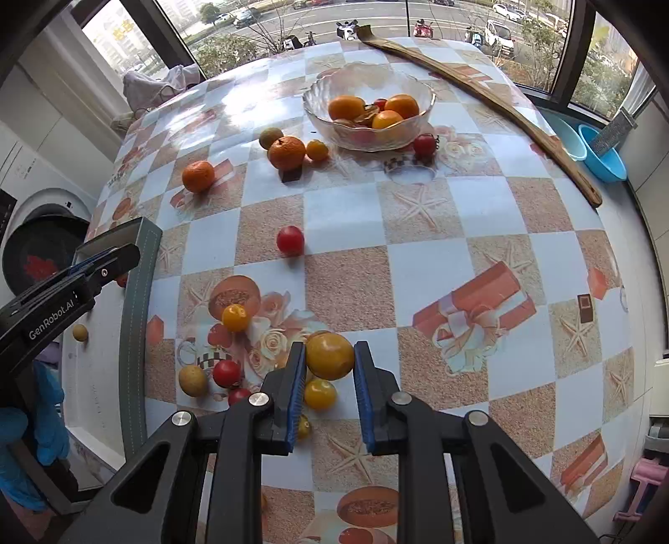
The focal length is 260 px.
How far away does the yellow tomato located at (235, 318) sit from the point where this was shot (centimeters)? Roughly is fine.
The distance between the lens and the yellow tomato located at (235, 318) is 19 centimeters.

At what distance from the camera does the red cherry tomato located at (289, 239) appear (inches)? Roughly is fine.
Measured from the camera, the red cherry tomato located at (289, 239) is 8 inches away.

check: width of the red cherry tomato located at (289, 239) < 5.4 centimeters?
Yes

